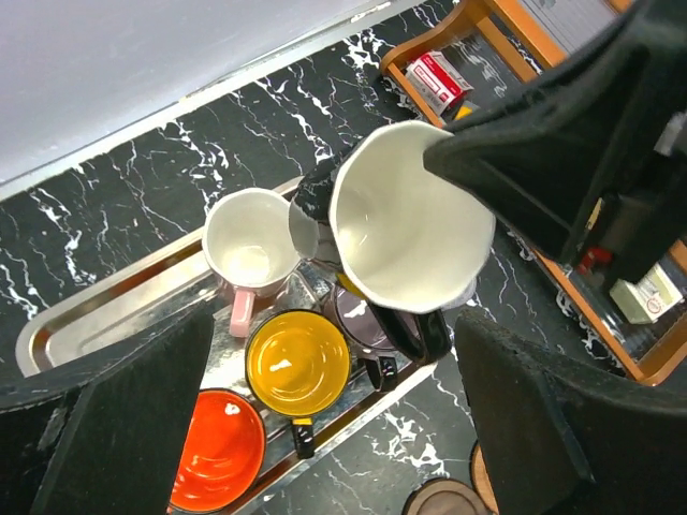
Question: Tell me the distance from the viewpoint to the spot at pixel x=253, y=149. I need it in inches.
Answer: 19.2in

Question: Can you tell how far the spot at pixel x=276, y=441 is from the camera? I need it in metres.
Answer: 0.402m

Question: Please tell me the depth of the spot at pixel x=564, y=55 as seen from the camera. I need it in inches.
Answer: 15.5in

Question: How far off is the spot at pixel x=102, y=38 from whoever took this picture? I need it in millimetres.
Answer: 383mm

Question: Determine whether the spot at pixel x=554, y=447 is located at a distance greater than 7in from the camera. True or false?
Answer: False

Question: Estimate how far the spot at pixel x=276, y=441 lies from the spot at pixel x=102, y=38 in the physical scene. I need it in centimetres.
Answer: 41.0cm

